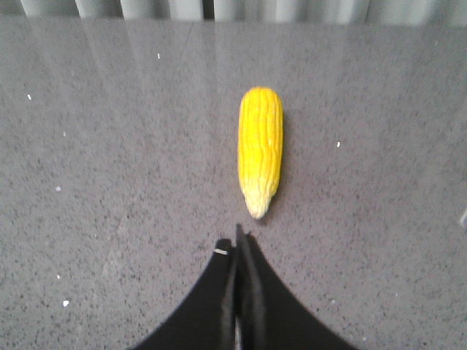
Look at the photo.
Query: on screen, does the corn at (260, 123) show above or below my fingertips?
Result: The corn at (260, 123) appears above the fingertips in the picture.
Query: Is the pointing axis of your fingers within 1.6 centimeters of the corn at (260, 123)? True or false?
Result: False.
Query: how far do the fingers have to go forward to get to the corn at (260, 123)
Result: 28.3 centimeters along the approach axis.
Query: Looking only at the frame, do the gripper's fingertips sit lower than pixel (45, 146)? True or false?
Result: True.
